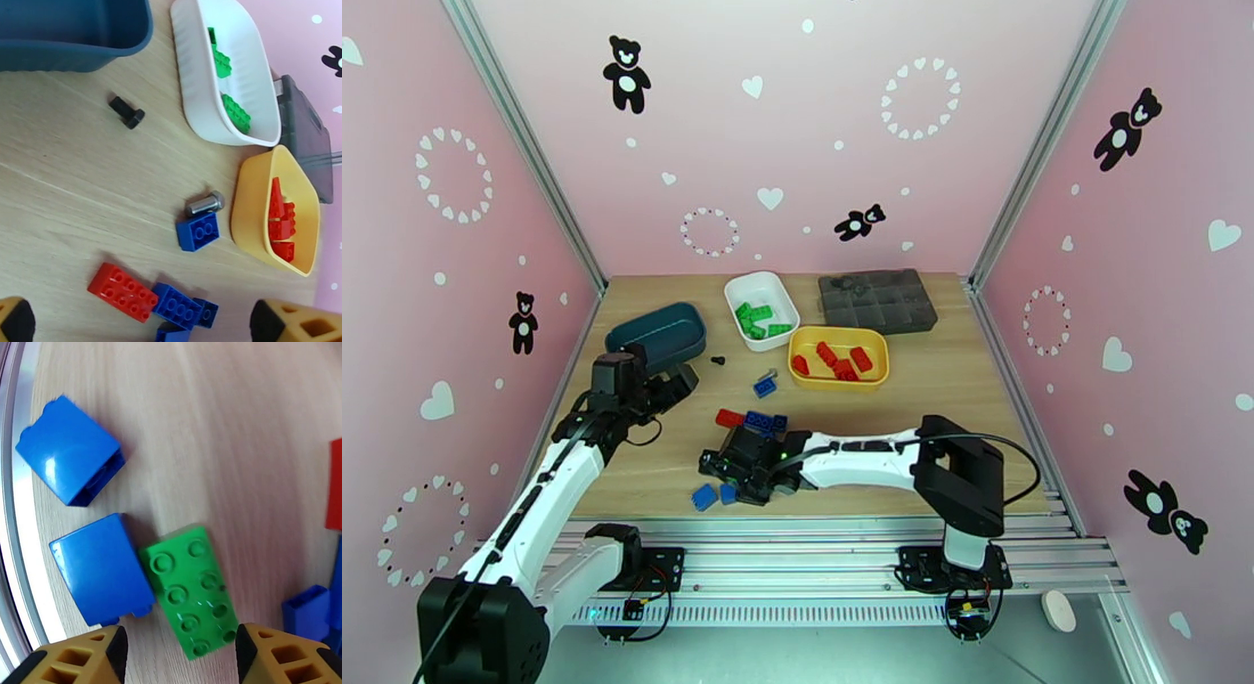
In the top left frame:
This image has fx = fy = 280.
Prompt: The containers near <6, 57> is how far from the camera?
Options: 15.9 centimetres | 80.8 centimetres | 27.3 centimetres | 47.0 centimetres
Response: 15.9 centimetres

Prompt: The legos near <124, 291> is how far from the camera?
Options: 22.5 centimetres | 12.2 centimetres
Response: 22.5 centimetres

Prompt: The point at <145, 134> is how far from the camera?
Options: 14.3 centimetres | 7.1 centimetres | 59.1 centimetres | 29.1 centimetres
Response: 29.1 centimetres

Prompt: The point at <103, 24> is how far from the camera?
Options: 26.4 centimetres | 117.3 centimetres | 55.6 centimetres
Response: 26.4 centimetres

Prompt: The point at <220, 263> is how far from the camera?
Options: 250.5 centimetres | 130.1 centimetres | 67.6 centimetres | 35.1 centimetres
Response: 35.1 centimetres

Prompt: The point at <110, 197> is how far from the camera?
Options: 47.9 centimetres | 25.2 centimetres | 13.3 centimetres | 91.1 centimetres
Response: 25.2 centimetres

